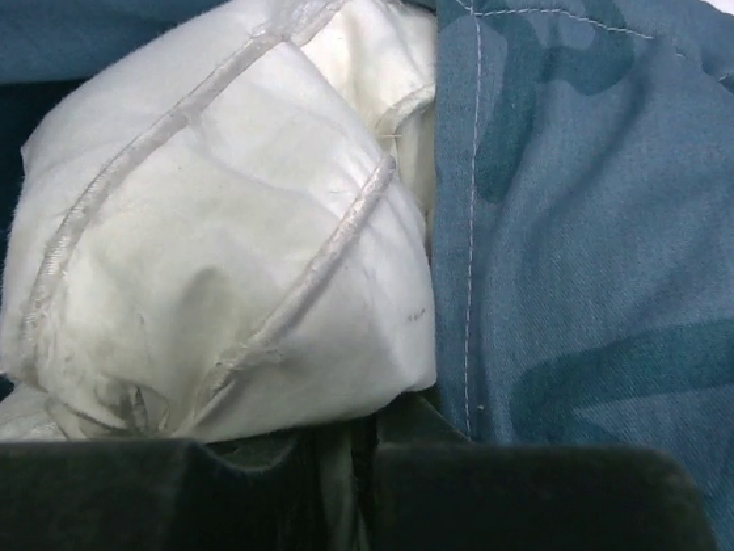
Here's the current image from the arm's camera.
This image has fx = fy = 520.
**Am I right that pixel (509,141) is closer to the camera than pixel (157,264), or not?**
No

**Am I right that pixel (66,189) is closer to the camera than pixel (594,323), or not?**
Yes

**i need the depth for pixel (691,399)
In millimeters, please. Tell me briefly.**
101 millimetres.

